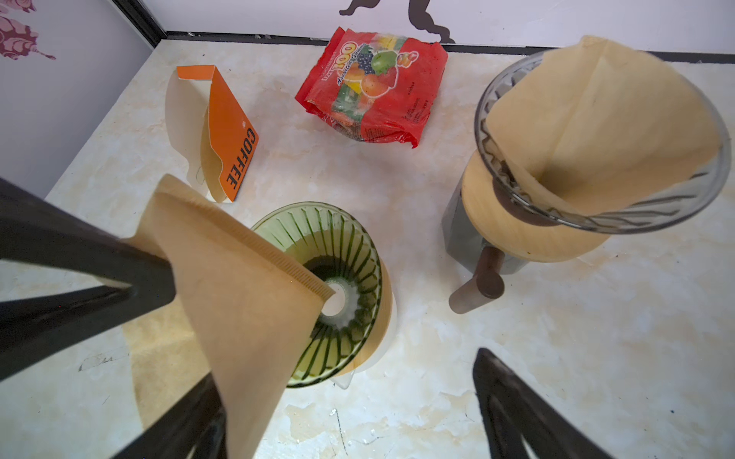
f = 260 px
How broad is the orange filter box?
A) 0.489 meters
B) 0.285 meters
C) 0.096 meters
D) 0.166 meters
C)
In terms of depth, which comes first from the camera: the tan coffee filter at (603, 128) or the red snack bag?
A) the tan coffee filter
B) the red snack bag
A)
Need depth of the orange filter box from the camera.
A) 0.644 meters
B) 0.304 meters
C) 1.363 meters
B)
